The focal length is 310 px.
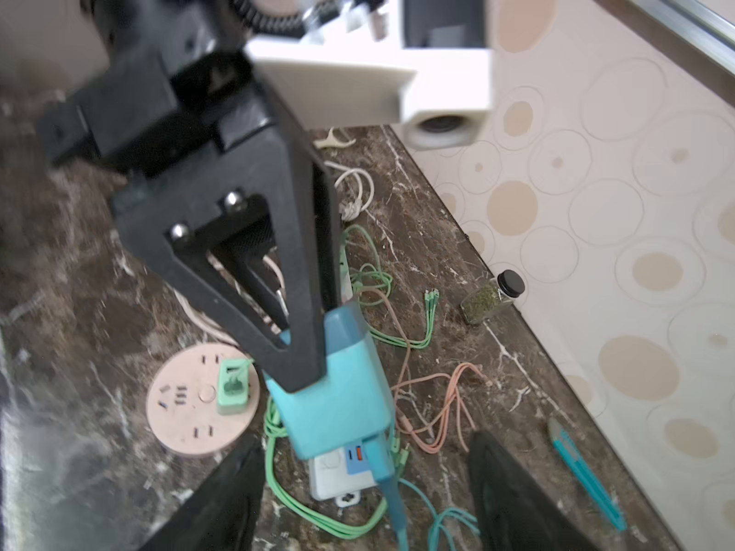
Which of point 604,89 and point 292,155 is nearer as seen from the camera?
point 292,155

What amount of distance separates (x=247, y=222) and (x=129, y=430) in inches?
12.01

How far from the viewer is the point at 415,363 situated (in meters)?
0.463

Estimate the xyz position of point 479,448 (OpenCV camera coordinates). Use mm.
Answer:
(31, 45, 86)

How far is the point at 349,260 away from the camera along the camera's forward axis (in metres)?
0.514

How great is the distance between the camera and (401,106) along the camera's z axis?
11.8cm

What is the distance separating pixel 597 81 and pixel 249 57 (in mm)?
595

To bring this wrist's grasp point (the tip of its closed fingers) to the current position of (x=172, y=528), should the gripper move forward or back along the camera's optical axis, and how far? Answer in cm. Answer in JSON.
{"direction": "back", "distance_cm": 3.4}

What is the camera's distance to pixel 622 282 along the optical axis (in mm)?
514

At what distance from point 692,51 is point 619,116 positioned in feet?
0.302

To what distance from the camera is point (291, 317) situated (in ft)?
0.350

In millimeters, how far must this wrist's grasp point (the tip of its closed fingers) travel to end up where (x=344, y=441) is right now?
23

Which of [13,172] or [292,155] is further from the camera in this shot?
[13,172]

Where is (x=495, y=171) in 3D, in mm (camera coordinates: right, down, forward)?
(267, -204, 643)

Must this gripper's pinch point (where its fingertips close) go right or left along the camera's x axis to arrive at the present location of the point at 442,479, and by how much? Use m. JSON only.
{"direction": "right", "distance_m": 0.096}

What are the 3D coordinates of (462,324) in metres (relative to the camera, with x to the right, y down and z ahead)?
(0.166, 0.081, 0.542)

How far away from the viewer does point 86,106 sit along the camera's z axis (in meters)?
0.087

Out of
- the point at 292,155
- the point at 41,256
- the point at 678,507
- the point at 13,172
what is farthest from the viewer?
the point at 678,507

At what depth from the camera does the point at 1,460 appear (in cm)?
25.5

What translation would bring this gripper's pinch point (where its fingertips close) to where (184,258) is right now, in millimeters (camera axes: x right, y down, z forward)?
(-60, -55, 9)

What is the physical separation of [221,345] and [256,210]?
0.280 metres

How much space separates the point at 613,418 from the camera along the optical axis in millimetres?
562

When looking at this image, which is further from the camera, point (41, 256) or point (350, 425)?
point (41, 256)

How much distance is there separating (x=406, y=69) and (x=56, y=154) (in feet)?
0.358

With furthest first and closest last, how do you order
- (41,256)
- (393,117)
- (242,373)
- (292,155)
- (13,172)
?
(13,172), (41,256), (242,373), (393,117), (292,155)

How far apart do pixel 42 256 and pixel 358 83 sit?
0.426m

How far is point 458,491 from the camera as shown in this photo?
392mm
